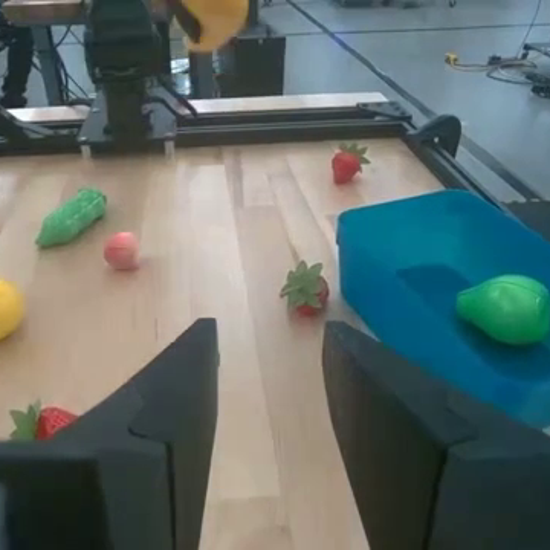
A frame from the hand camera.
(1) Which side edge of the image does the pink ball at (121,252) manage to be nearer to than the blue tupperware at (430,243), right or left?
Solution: Left.
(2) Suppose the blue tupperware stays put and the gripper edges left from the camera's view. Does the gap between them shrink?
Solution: No.
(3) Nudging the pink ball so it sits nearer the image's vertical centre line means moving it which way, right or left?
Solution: Right.
